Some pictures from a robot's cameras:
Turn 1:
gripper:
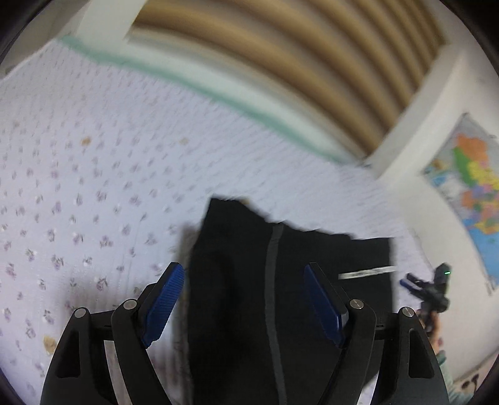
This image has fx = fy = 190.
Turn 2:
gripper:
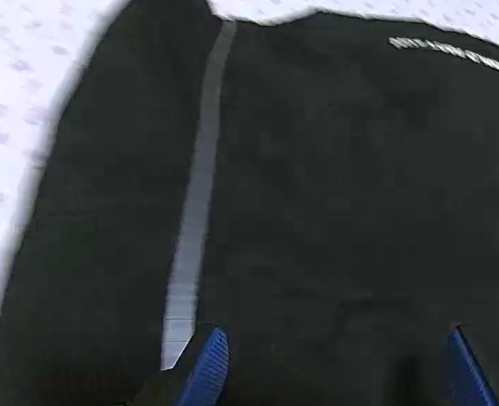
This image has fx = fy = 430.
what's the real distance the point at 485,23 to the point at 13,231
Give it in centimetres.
66.1 cm

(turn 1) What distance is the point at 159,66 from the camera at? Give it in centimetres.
54.3 cm

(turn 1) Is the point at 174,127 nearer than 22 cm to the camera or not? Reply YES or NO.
NO

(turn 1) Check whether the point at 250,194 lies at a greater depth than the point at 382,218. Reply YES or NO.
NO

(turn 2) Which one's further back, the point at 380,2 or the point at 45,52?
the point at 380,2

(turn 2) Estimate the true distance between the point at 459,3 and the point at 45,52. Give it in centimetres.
59.4 cm

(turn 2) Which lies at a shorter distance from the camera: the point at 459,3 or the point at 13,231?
the point at 13,231

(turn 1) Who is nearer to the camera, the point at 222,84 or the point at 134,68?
the point at 134,68

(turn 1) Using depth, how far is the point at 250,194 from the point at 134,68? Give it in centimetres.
64.6 cm

